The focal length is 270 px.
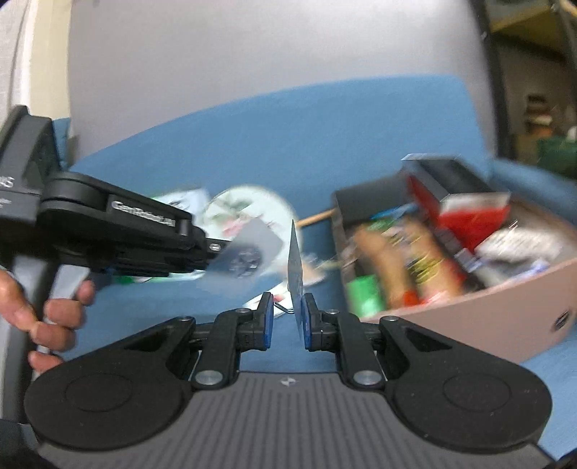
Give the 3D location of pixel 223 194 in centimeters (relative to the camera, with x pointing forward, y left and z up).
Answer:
(48.8, 12.2, 7.7)

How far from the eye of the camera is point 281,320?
0.352 meters

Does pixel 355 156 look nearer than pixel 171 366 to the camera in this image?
No

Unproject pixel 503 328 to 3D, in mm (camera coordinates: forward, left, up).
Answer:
(159, -175, -76)

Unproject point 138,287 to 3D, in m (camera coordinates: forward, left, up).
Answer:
(0.508, 0.324, -0.110)

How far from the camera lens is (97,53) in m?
0.513

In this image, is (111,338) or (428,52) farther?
(428,52)

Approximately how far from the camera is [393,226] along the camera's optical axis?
0.298 meters

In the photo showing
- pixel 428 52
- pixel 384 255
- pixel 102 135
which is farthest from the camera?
pixel 102 135

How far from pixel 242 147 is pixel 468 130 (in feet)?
1.443

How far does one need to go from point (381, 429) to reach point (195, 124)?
572mm

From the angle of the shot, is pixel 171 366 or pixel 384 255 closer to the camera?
pixel 171 366

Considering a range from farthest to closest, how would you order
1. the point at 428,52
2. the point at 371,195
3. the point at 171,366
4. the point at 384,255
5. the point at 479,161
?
the point at 428,52, the point at 479,161, the point at 371,195, the point at 384,255, the point at 171,366

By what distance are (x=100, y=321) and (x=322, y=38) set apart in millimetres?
728

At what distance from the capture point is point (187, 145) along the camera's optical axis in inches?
19.75

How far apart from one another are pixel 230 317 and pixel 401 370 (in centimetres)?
5.9

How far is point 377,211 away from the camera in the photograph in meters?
0.326

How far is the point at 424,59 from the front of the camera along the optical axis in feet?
1.500

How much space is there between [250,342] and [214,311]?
0.325 meters

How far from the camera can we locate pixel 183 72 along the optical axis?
531mm

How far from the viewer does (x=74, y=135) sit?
61.4 centimetres

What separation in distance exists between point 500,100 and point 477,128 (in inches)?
6.74

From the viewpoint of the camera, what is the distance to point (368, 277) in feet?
0.776
